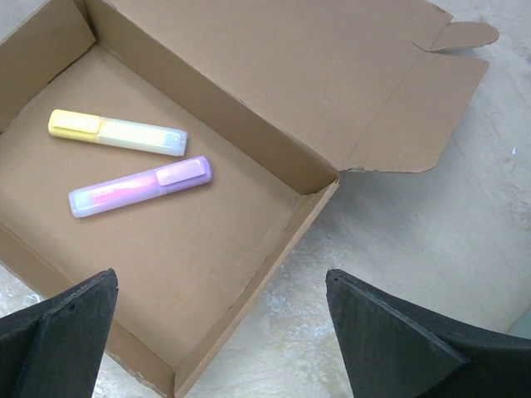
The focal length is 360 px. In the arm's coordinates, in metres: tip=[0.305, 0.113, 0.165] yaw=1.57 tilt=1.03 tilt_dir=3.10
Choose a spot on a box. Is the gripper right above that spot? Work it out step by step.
Box: at (311, 89)
Going straight down, the gripper lands at: (212, 274)
Error right in the picture ~ 0.076 m
Error up in the picture ~ 0.144 m
Picture right, in the arm's axes = (cos(yaw), sin(yaw)) = (cos(1.57), sin(1.57)) = (0.001, 1.000)
Picture up, in the arm's axes = (-sin(yaw), cos(yaw)) = (-1.000, 0.001)
Move = error right * picture right + error up * picture up = 0.076 * (0.001, 1.000) + 0.144 * (-1.000, 0.001) = (-0.144, 0.076) m
New position = tip + move = (0.305, 0.113) + (-0.144, 0.076) = (0.161, 0.189) m
Distance to move = sqrt((-0.144)**2 + 0.076**2) = 0.163 m
Lined up (within 0.02 m)? 0.163 >= 0.02, so no
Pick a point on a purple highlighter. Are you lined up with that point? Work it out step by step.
Purple highlighter: at (94, 199)
Going straight down, the gripper lands at: (212, 274)
Error right in the picture ~ -0.095 m
Error up in the picture ~ 0.059 m
Picture right, in the arm's axes = (cos(yaw), sin(yaw)) = (cos(1.57), sin(1.57)) = (0.001, 1.000)
Picture up, in the arm's axes = (-sin(yaw), cos(yaw)) = (-1.000, 0.001)
Move = error right * picture right + error up * picture up = -0.095 * (0.001, 1.000) + 0.059 * (-1.000, 0.001) = (-0.059, -0.095) m
New position = tip + move = (0.305, 0.113) + (-0.059, -0.095) = (0.246, 0.018) m
Distance to move = sqrt((-0.059)**2 + (-0.095)**2) = 0.112 m
Lined up (within 0.02 m)? 0.112 >= 0.02, so no
